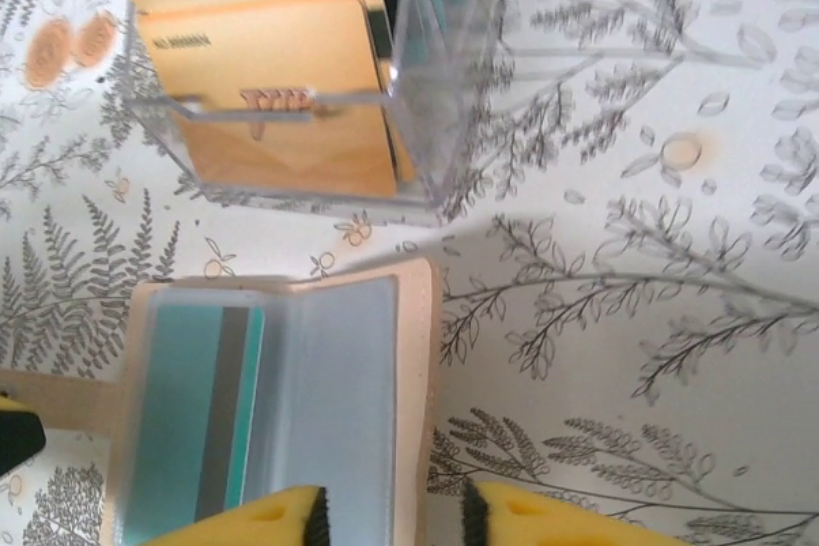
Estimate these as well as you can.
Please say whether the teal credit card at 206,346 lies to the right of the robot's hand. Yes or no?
No
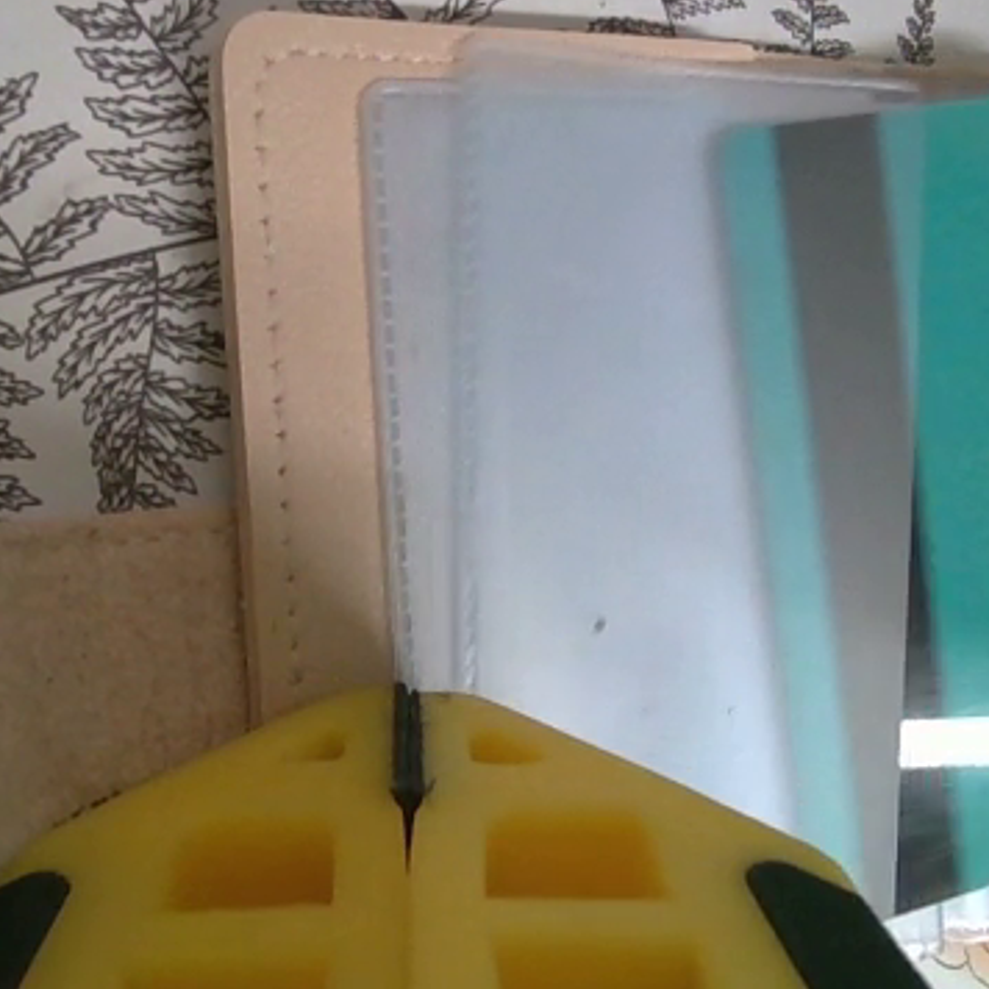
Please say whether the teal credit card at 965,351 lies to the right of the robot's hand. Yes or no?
Yes
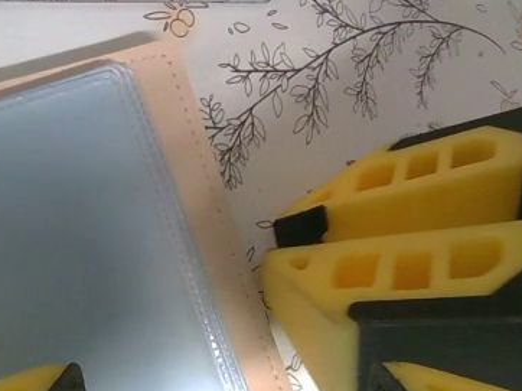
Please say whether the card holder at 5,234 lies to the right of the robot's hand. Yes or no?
No
